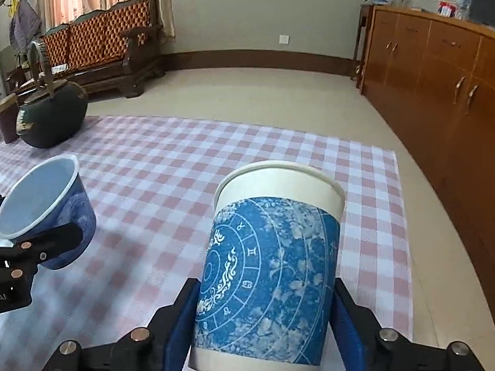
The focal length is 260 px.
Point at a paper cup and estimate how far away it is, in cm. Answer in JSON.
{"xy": [265, 295], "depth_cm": 8.3}
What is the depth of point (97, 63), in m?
1.589
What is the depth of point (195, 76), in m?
2.000
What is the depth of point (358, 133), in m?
1.301
